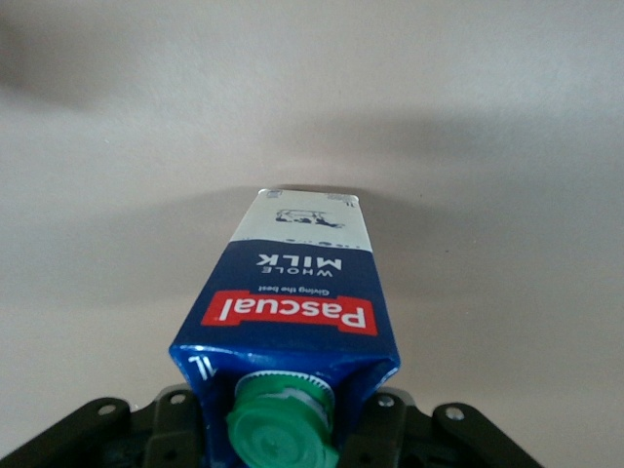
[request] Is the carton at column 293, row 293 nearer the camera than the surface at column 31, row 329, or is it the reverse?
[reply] The carton at column 293, row 293
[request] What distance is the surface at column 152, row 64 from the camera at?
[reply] 0.291 m
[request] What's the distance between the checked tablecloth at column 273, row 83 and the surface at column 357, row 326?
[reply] There isn't a checked tablecloth in this view.
